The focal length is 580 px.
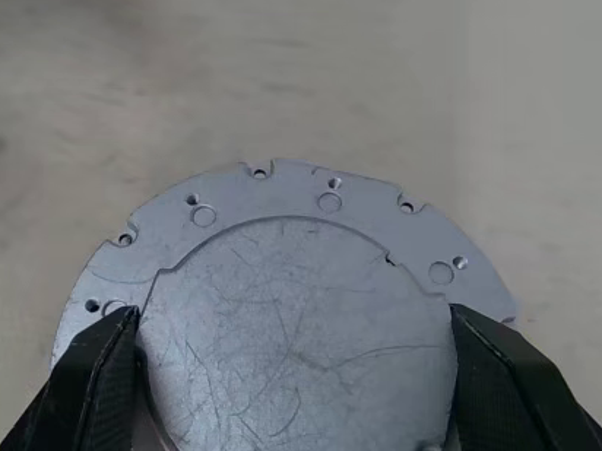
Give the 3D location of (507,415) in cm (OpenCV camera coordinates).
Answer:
(2.9, 2.7, 8.3)

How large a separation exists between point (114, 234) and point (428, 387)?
0.089 metres

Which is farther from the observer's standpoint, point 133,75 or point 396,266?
point 133,75

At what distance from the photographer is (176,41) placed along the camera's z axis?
0.179 m

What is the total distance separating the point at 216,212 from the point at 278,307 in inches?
0.92

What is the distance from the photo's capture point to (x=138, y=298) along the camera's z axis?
0.327ft

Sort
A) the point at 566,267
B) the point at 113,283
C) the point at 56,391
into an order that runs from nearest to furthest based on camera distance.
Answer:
the point at 56,391, the point at 113,283, the point at 566,267

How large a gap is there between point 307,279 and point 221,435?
0.030 metres

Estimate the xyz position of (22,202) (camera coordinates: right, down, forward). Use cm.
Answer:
(-7.5, -0.6, 14.8)

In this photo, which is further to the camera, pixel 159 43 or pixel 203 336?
pixel 159 43

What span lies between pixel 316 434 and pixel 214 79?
11.7 cm

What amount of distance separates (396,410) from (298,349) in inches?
0.72

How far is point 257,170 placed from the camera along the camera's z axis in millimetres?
118

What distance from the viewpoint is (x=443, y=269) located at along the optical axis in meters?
0.110

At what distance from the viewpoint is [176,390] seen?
91mm

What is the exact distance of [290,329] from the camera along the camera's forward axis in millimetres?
97

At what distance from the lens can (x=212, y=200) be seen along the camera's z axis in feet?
0.367

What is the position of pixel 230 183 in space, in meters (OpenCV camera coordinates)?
(-0.014, -0.009, 0.115)

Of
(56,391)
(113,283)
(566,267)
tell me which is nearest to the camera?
(56,391)

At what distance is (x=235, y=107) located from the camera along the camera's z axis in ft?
0.558

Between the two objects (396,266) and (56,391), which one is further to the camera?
(396,266)

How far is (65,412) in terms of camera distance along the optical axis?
7.0cm
